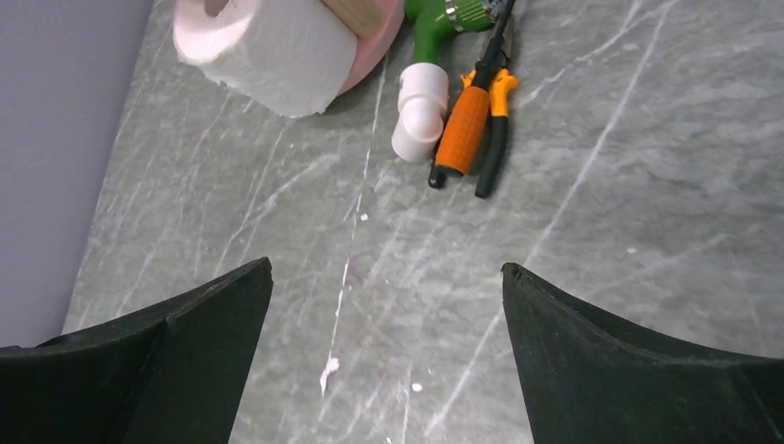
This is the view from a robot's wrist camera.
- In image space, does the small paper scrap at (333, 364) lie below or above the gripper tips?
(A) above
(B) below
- B
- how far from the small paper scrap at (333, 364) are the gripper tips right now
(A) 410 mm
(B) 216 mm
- B
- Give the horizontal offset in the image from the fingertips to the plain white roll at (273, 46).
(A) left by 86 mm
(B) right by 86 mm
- A
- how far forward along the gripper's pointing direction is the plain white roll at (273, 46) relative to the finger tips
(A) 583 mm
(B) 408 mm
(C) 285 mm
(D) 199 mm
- D
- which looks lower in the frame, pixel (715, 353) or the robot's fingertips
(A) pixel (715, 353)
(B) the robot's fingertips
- A
